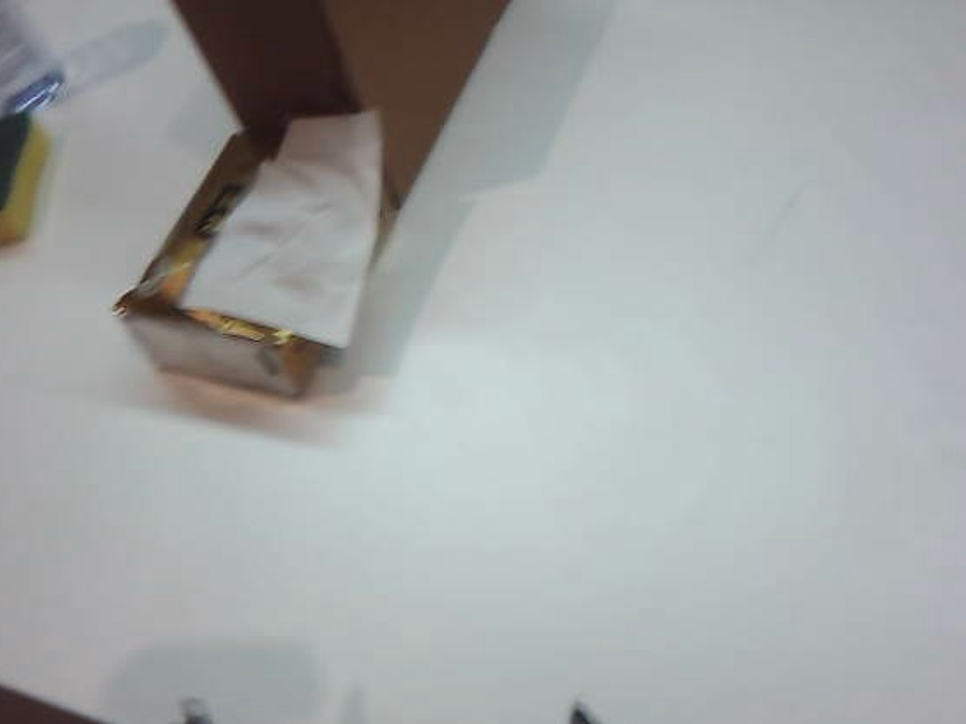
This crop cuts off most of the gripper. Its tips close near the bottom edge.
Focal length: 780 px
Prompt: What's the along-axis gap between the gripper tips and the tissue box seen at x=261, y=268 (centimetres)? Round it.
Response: Roughly 32 centimetres

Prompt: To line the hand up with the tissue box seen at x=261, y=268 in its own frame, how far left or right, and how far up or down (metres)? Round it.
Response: Left 0.10 metres and down 0.07 metres

